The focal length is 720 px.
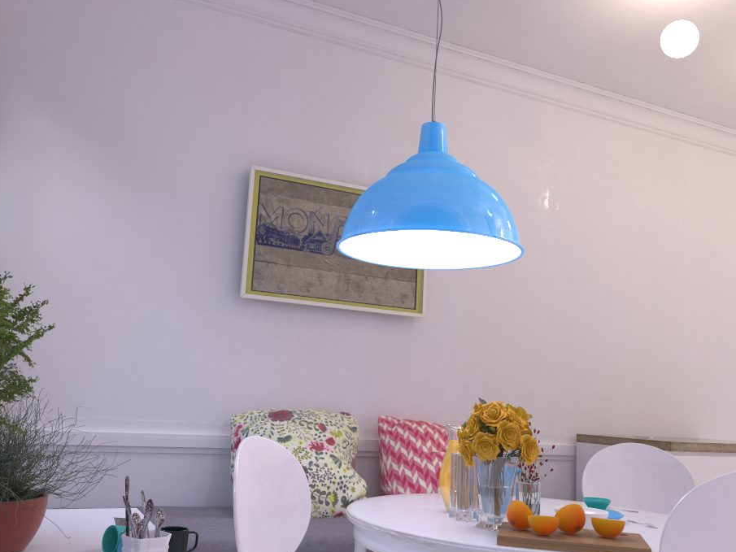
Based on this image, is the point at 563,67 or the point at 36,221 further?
the point at 563,67

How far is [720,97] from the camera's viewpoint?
4.50m

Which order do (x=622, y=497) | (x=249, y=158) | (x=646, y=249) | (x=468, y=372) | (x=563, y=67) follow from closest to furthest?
1. (x=622, y=497)
2. (x=249, y=158)
3. (x=468, y=372)
4. (x=563, y=67)
5. (x=646, y=249)

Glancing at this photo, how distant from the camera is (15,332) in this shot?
2.91m

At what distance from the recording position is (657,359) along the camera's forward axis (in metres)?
4.45

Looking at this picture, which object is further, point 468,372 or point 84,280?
point 468,372

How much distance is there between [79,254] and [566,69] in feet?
9.45

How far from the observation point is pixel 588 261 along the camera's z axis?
4.31m

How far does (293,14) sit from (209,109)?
696mm

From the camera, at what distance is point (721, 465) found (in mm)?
3593

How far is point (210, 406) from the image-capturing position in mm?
3211

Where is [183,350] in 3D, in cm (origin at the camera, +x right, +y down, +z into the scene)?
(-82, 33, 319)

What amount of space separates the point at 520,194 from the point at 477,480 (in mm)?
2478

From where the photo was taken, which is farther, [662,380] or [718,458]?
[662,380]

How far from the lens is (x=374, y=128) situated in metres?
3.79

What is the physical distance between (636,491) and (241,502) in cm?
181

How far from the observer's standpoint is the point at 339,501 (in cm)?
289

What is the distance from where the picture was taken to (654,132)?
4711 mm

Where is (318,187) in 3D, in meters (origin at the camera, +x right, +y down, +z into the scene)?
(-0.24, -0.43, 3.52)

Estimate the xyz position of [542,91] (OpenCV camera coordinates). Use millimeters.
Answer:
(1039, -1101, 4320)

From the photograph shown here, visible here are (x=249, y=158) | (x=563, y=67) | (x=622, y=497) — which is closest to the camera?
(x=622, y=497)

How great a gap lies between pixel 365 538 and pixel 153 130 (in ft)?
6.95

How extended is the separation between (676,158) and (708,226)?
51 centimetres
